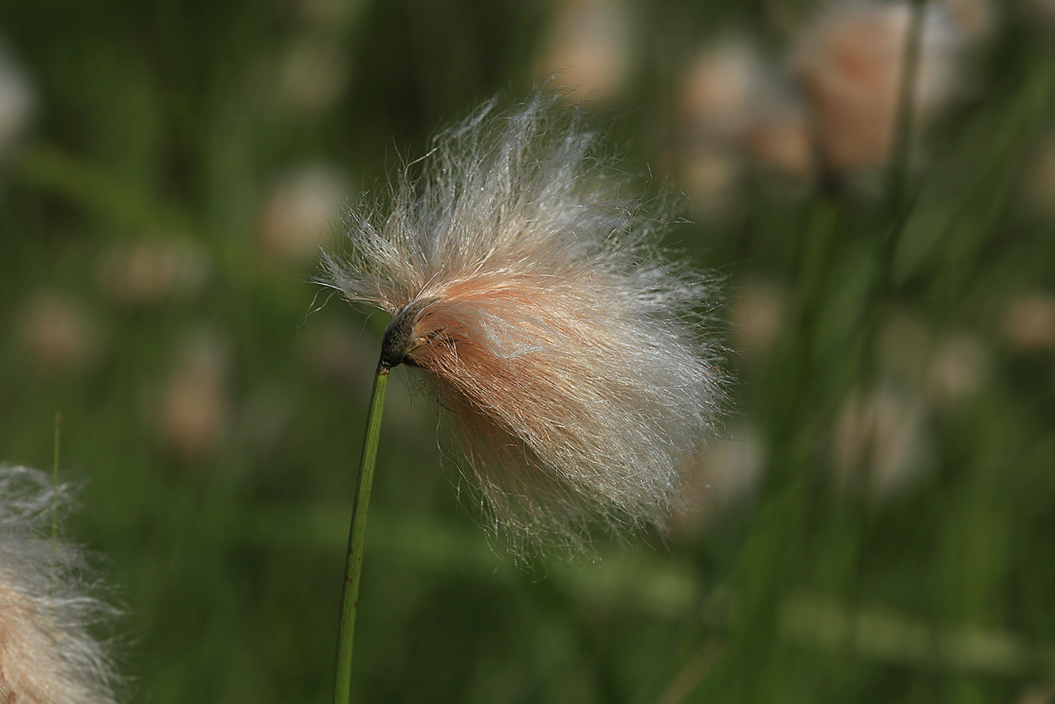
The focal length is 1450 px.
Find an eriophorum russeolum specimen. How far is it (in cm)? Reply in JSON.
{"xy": [541, 324], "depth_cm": 11.8}
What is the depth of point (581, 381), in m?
0.118
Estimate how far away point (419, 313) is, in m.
0.117
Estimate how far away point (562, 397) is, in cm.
11.7
